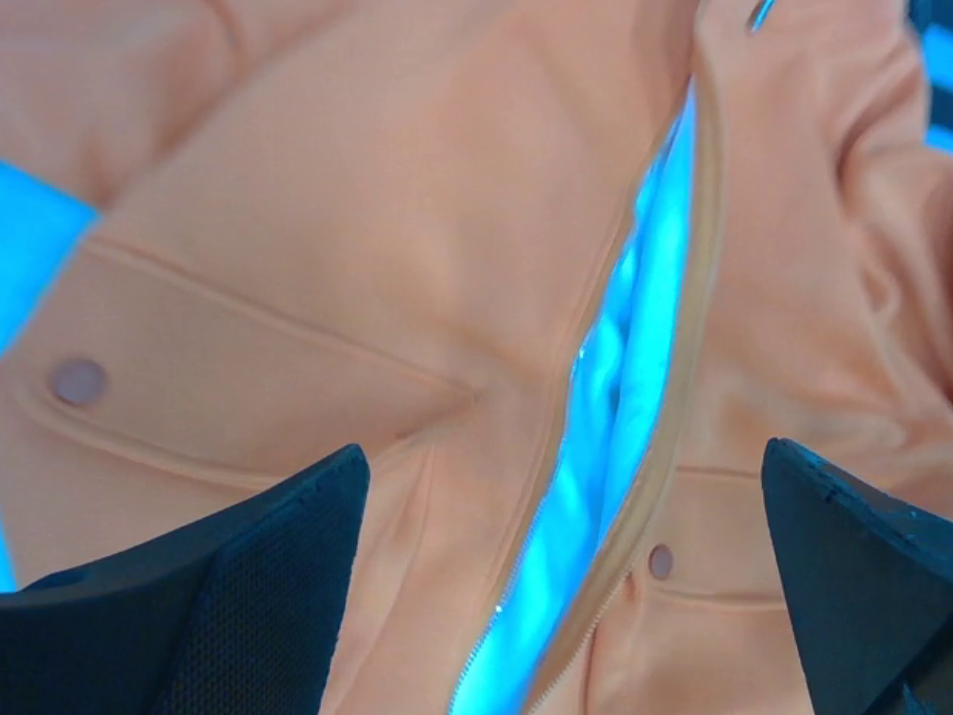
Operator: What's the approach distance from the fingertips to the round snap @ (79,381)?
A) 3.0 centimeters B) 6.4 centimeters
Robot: B
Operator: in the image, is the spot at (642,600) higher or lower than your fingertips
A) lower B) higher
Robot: A
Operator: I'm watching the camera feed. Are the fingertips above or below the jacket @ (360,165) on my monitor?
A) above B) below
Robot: B
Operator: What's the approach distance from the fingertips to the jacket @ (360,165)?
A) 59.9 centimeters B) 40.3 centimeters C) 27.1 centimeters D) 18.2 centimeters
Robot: D
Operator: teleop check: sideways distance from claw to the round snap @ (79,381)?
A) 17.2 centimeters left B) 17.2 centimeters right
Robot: A
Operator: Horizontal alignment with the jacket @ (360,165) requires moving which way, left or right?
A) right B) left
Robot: B
